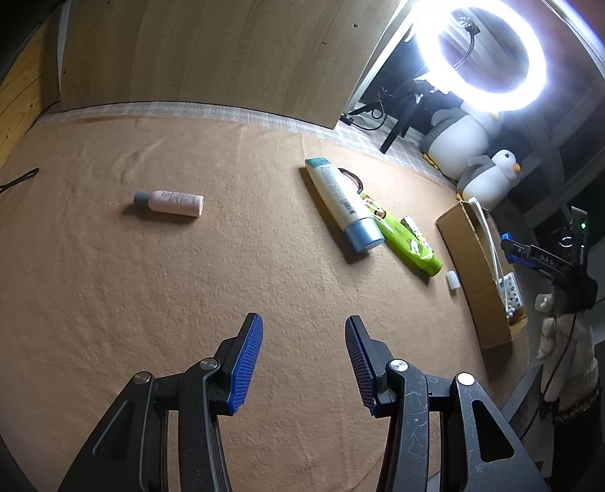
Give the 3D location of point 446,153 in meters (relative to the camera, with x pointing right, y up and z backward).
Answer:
(0.372, 0.244, -0.491)

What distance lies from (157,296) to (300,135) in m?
0.306

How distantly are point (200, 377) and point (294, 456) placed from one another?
149 mm

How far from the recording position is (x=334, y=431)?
159mm

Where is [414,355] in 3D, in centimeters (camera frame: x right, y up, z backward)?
(13.2, -12.6, -22.9)

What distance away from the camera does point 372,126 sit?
48.5cm

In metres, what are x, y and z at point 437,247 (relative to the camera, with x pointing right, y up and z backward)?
(0.225, 0.000, -0.346)

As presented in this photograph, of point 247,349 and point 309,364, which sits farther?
point 309,364

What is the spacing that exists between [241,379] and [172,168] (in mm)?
242

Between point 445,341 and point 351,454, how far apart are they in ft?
0.640

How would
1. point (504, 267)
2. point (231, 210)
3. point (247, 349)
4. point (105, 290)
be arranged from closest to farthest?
point (247, 349) < point (105, 290) < point (231, 210) < point (504, 267)

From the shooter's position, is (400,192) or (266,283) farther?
(400,192)

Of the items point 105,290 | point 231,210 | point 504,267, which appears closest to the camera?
point 105,290

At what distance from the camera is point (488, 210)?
0.462 m

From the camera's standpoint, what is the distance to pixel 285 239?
9.46 inches

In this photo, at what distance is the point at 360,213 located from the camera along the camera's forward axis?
26.0cm

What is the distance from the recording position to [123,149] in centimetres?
21.5

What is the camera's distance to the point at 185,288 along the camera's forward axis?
179mm

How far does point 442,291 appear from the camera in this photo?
30.0 cm

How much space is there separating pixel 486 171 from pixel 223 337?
0.617m

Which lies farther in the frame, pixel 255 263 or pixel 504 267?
pixel 504 267

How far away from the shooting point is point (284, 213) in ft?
0.842

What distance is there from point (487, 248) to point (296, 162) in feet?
1.459
